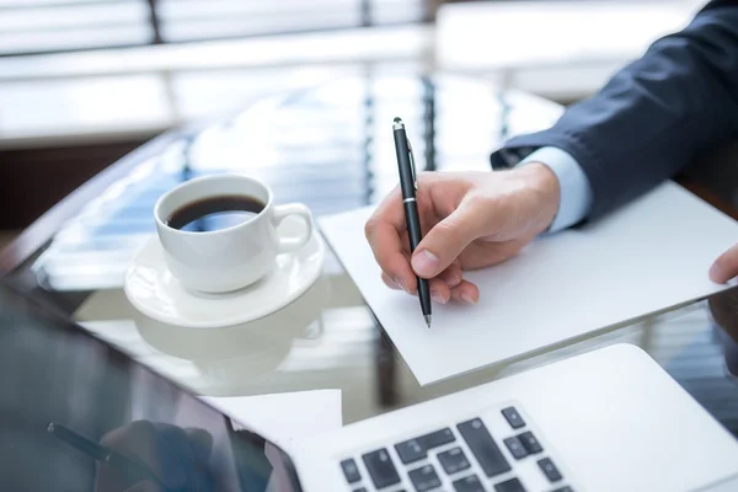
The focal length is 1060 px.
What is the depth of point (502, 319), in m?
0.691
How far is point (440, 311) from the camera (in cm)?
70.0
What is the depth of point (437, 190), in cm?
76.0
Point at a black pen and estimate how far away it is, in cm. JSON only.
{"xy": [410, 207], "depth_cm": 70.9}
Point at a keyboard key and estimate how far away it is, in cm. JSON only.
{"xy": [484, 447], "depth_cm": 59.3}
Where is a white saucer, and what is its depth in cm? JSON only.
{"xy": [220, 306], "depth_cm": 70.9}
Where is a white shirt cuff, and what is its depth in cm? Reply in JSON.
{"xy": [566, 185], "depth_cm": 78.0}
